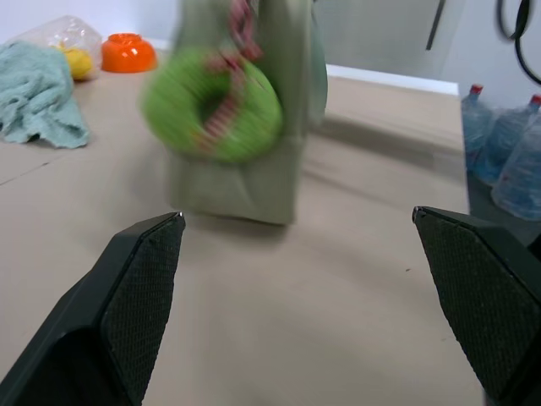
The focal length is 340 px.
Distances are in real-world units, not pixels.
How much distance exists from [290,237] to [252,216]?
3.3 centimetres

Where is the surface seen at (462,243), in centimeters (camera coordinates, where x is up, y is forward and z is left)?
(-0.9, 7.8, -4.5)

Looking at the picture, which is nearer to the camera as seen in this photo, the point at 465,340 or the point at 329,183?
the point at 465,340

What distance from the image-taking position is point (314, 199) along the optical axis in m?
0.292

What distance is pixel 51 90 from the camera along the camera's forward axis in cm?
38.7

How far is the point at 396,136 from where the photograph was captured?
420 mm

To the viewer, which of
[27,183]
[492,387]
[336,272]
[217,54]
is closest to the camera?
[492,387]

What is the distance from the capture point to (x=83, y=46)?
492 millimetres

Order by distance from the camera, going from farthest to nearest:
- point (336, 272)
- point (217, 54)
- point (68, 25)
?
point (68, 25) → point (336, 272) → point (217, 54)

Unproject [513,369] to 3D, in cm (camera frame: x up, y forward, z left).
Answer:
(-3.0, 6.1, -4.4)

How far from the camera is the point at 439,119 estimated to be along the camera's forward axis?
0.477 meters

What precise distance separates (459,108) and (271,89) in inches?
18.02

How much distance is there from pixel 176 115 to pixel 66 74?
0.336m

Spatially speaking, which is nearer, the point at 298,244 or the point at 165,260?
the point at 165,260

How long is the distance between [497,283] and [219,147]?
0.150 meters

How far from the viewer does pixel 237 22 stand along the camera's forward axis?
0.176 metres

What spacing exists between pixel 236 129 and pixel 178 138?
0.106 ft

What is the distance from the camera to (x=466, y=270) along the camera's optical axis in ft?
0.248

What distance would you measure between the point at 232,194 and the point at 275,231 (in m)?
0.047

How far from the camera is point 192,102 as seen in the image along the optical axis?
0.591ft

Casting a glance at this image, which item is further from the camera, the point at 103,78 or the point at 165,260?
the point at 103,78

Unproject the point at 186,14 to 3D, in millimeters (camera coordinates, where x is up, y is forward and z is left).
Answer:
(106, 185, 47)

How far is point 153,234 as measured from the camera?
80 millimetres
